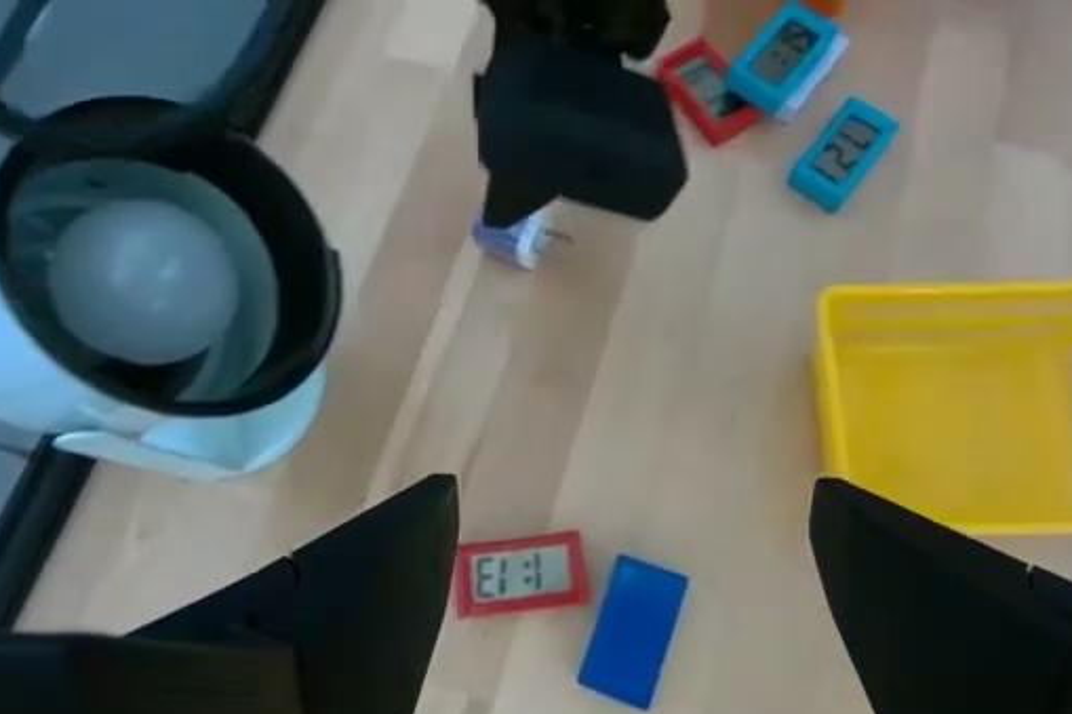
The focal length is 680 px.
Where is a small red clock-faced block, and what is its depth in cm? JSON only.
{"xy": [521, 573], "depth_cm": 32.5}
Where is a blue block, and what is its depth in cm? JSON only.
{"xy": [632, 628], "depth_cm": 31.2}
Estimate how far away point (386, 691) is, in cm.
7.8
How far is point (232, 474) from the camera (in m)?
0.34
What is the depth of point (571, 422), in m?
0.36
